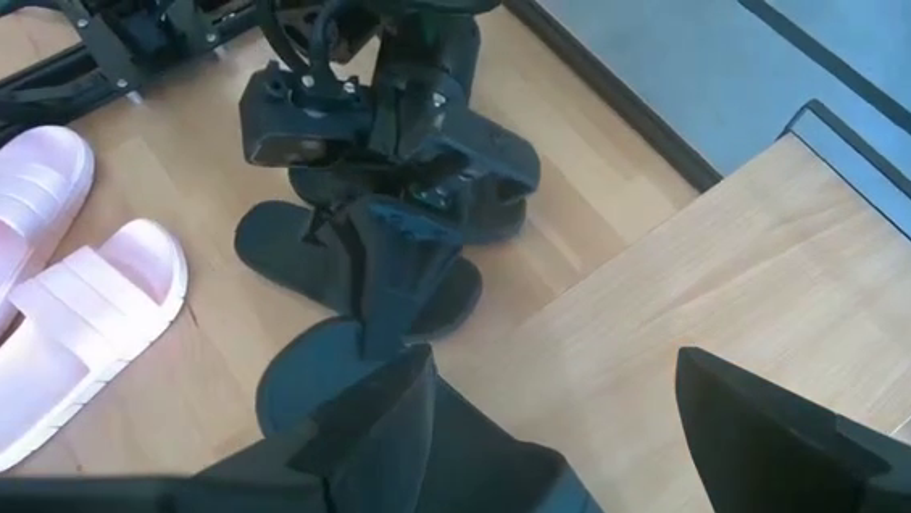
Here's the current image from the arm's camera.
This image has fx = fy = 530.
Q: How far is the slide seen at x=481, y=483 beyond where the jaws currently end, along the gripper axis? [inches] Round it.
A: The slide seen at x=481, y=483: 5in.
Q: Compute the x-y correction (gripper frame, no approach) needed to point the gripper at the slide seen at x=481, y=483. [inches] Round it.
A: Shift 1in left and 5in down.
